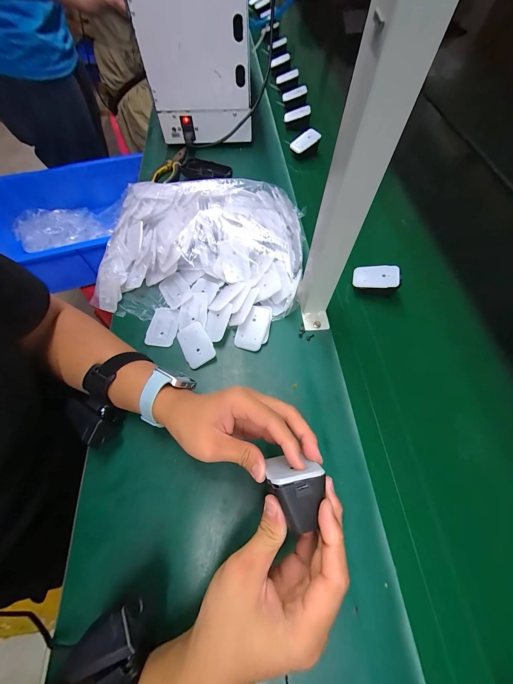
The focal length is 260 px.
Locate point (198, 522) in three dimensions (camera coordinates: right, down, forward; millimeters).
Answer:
(-66, 206, 297)

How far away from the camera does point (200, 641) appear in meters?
0.180

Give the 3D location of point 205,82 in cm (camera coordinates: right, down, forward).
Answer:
(-10.9, -56.0, 56.1)

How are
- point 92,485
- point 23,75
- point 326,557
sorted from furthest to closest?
1. point 23,75
2. point 92,485
3. point 326,557

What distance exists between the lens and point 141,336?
1.317 ft

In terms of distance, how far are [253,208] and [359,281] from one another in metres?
0.223

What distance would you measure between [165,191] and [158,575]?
1.820 ft

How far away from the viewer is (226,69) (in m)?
0.539

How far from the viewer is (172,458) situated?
331 millimetres

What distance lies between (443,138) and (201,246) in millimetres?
1357

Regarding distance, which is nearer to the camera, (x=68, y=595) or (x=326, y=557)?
(x=326, y=557)

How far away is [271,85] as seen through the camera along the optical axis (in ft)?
2.765

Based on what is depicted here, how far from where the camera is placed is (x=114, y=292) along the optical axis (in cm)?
42.4

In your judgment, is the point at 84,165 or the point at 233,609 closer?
the point at 233,609

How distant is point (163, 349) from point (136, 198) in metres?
0.307

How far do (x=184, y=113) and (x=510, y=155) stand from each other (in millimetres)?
1150

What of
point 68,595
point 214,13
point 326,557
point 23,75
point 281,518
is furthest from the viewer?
point 23,75

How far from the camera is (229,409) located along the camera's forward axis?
242mm

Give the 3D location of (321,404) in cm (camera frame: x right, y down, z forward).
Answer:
(8.8, 8.4, 35.1)

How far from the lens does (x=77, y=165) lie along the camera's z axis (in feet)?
2.739

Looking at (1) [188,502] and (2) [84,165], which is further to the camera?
(2) [84,165]

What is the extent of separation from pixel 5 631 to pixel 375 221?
1.560 metres

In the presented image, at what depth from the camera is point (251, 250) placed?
16.73 inches
